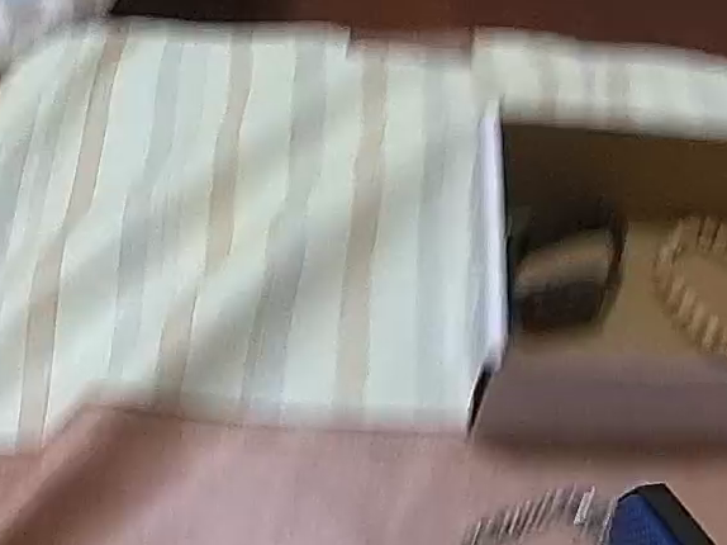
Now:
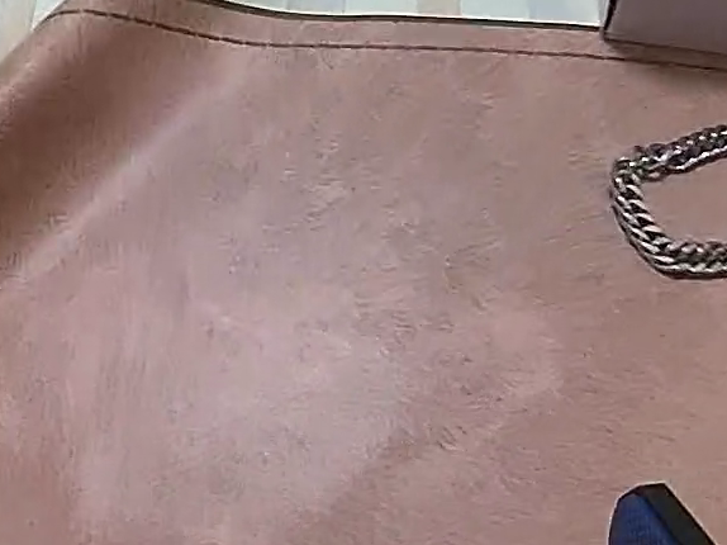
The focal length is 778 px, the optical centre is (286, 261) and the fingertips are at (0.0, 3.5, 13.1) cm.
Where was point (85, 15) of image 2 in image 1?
[90, 429]
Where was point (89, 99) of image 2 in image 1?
[96, 481]
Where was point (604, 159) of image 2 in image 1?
[462, 527]
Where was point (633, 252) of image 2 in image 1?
out of view
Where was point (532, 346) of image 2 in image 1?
out of view
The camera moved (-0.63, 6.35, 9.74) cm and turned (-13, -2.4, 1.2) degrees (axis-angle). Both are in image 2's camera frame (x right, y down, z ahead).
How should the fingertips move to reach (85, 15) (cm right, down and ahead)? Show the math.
Same point in image 1: (90, 429)
Lens distortion: too large to triangulate
Depth ≈ 20.3 cm
Right of the camera ≈ -5.6 cm
Down from the camera ≈ -6.8 cm
Offset = (right, down, depth) - fingertips = (-5.6, -6.8, 20.3) - (0.0, 3.5, 13.1) = (-5.6, -10.3, 7.2) cm
Between the fingers? no
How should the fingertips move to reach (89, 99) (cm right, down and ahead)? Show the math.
Same point in image 1: (96, 481)
Lens distortion: too large to triangulate
Depth ≈ 20.6 cm
Right of the camera ≈ -5.4 cm
Down from the camera ≈ -4.5 cm
Offset = (right, down, depth) - fingertips = (-5.4, -4.5, 20.6) - (0.0, 3.5, 13.1) = (-5.4, -8.0, 7.5) cm
Between the fingers? no
